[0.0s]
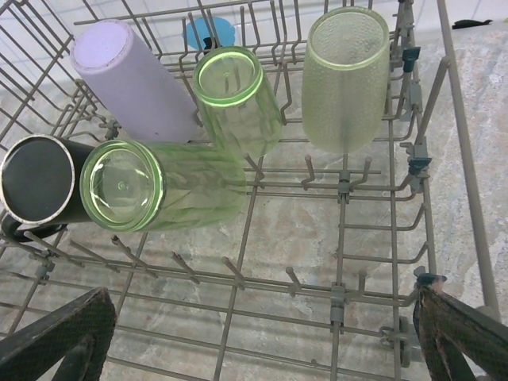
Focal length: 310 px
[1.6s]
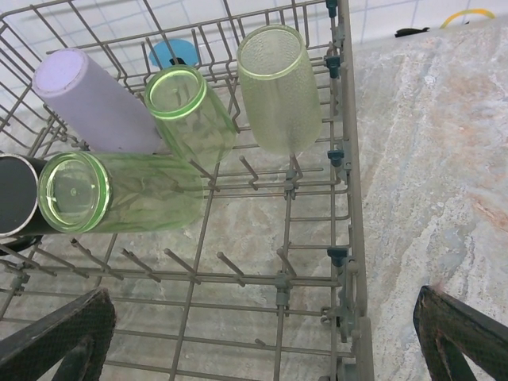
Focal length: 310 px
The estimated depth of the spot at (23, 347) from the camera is 61 mm.
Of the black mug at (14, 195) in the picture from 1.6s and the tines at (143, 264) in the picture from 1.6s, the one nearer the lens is the black mug.
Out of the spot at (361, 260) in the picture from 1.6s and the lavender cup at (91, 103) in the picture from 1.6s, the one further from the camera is the lavender cup at (91, 103) in the picture from 1.6s.
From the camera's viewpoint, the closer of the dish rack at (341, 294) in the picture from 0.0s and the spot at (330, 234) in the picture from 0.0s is the dish rack at (341, 294) in the picture from 0.0s.
